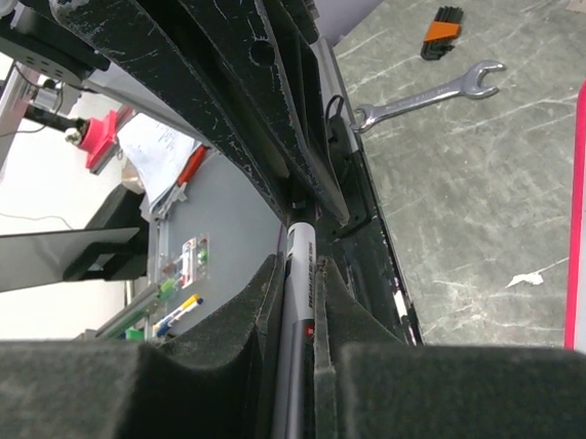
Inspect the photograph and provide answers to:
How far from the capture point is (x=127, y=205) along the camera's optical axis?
3.951ft

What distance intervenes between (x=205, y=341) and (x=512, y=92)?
1.642 feet

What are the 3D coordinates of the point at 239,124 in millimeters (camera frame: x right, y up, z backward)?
(-19, 34, -162)

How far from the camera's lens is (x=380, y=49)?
66.6 cm

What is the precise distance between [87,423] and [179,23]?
13.1 centimetres

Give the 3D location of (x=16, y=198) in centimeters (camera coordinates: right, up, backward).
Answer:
(-164.9, 12.8, -275.1)

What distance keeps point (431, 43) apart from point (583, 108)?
1.183 ft

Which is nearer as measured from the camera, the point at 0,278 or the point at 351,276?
the point at 351,276

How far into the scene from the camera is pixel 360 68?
2.247 ft

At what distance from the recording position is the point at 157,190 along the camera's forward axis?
1052 millimetres

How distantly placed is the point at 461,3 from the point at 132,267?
1045mm

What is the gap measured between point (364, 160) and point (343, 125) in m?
0.07

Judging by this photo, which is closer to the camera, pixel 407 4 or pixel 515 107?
pixel 515 107

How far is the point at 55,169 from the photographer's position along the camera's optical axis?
2937 millimetres

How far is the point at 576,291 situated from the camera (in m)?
0.29

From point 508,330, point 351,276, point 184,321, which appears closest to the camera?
point 508,330

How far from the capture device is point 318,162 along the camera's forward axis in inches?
6.96

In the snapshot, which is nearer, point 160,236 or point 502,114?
point 502,114

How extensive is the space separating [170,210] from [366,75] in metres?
0.55

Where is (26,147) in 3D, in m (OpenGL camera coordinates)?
(-1.669, 0.456, -2.870)

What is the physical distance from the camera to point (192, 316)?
0.80 m

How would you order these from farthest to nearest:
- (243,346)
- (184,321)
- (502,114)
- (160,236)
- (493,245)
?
(160,236)
(184,321)
(502,114)
(493,245)
(243,346)

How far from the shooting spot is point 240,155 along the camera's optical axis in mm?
166
